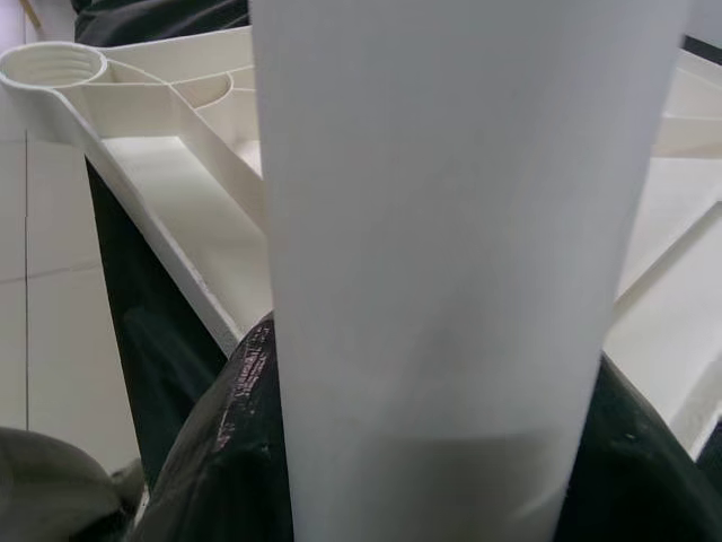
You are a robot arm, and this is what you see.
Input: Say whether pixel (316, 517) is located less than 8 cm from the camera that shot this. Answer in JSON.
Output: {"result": true}
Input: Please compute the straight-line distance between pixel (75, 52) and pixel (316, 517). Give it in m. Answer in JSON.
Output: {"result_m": 0.256}
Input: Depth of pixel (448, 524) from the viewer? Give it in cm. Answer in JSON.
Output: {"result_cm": 5.6}
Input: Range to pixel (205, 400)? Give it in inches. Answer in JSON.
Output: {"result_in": 2.5}
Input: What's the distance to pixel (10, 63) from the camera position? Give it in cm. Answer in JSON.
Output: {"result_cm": 22.3}
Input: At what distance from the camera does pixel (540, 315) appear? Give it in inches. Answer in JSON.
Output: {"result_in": 2.0}
